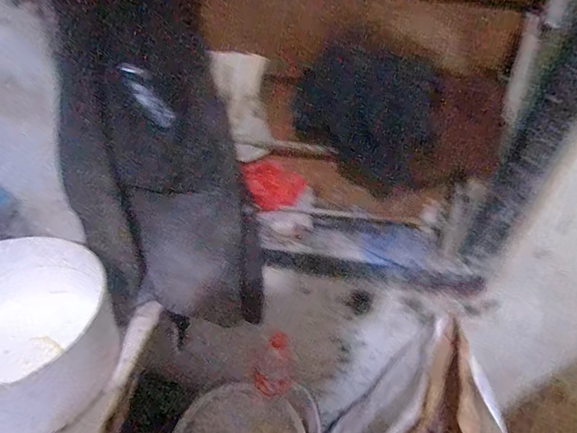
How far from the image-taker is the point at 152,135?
0.633m

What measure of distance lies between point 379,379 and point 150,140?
28.92 inches

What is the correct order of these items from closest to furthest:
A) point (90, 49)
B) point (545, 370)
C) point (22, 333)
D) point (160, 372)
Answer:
point (90, 49)
point (22, 333)
point (160, 372)
point (545, 370)

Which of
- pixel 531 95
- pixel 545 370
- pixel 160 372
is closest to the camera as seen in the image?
pixel 531 95

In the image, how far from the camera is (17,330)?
2.209ft

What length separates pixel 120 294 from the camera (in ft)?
2.288

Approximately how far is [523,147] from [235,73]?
1.536 ft

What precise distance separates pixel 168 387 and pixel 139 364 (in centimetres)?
22.8

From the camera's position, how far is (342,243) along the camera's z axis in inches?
30.58

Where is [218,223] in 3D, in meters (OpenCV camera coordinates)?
(-0.134, 0.014, 0.747)

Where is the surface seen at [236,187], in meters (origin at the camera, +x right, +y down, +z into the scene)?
(-0.098, -0.055, 0.737)

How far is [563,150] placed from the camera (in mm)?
587

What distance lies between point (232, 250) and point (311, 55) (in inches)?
15.22

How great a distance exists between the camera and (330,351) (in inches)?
35.83

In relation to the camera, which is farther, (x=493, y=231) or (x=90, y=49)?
(x=493, y=231)

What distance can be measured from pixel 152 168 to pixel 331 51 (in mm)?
371

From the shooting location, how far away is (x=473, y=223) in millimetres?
711

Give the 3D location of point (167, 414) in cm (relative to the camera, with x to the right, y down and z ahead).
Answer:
(-26.6, 43.5, 85.7)

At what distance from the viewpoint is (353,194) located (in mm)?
797

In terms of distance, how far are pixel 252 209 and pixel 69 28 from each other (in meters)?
0.406

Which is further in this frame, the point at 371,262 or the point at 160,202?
the point at 371,262

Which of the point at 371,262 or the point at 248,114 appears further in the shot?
the point at 371,262

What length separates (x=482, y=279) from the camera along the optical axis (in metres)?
0.751
